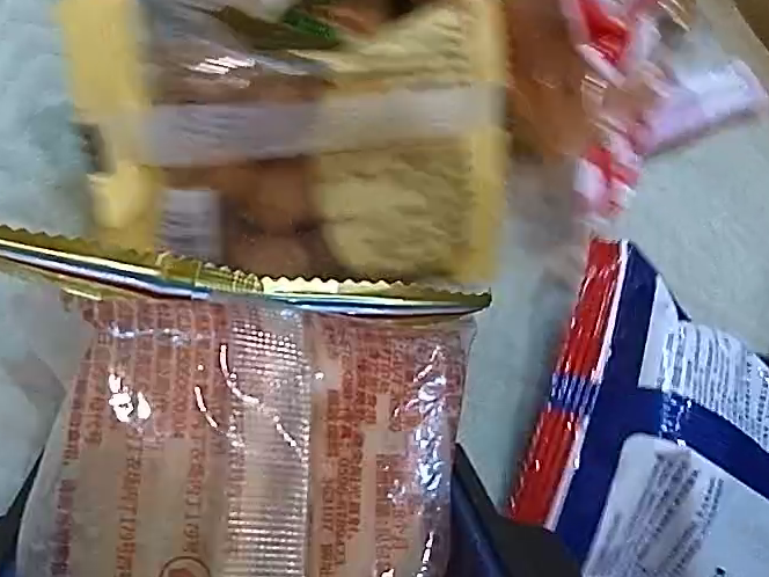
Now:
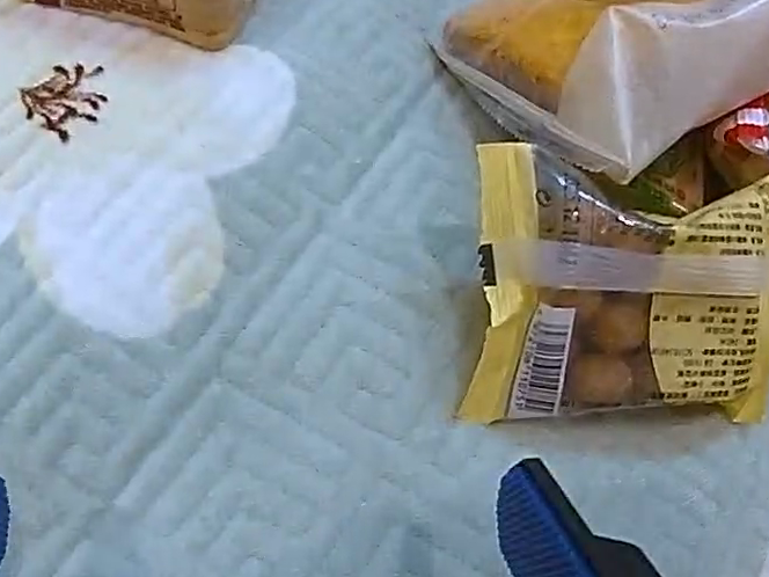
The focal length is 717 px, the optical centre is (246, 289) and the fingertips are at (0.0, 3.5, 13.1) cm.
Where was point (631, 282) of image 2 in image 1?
[280, 141]
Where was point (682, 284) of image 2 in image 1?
[352, 134]
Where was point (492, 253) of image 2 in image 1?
[100, 133]
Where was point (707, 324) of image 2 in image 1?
[396, 178]
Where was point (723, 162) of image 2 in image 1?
out of view
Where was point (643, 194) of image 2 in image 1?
[305, 31]
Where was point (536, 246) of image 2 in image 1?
[149, 115]
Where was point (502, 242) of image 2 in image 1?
[108, 118]
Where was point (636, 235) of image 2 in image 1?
[286, 84]
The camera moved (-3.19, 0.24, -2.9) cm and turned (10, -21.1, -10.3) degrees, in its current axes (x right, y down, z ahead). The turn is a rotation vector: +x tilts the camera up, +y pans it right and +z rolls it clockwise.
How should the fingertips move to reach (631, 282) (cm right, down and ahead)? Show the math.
Match in image 1: (280, 141)
Lens distortion: too large to triangulate
Depth ~ 14.2 cm
Right of the camera ~ 8.5 cm
Down from the camera ~ -0.2 cm
Offset = (right, down, depth) - fingertips = (8.5, -0.2, 14.2) - (0.0, 3.5, 13.1) = (8.5, -3.7, 1.1) cm
Is that point where the fingertips would close? no
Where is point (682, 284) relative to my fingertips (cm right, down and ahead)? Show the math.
Match in image 1: (352, 134)
Lens distortion: too large to triangulate
Depth ~ 14.1 cm
Right of the camera ~ 9.9 cm
Down from the camera ~ -0.1 cm
Offset = (right, down, depth) - fingertips = (9.9, -0.1, 14.1) - (0.0, 3.5, 13.1) = (9.9, -3.6, 1.0) cm
Is that point where the fingertips would close? no
